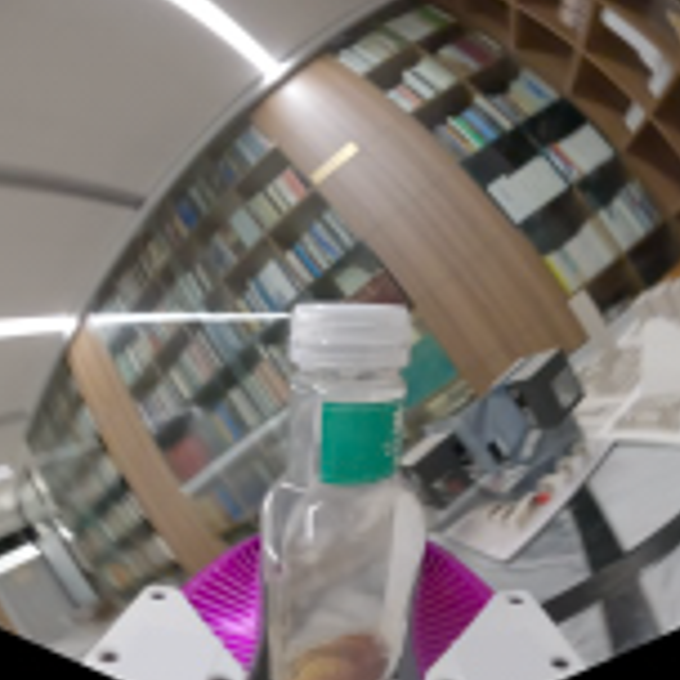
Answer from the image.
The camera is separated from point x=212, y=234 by 2.68m.
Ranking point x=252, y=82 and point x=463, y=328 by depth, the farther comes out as point x=252, y=82.
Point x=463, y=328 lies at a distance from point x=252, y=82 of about 2.37m.
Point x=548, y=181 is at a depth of 1.91m.
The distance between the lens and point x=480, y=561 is 0.51m.
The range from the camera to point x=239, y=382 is 2.64m.
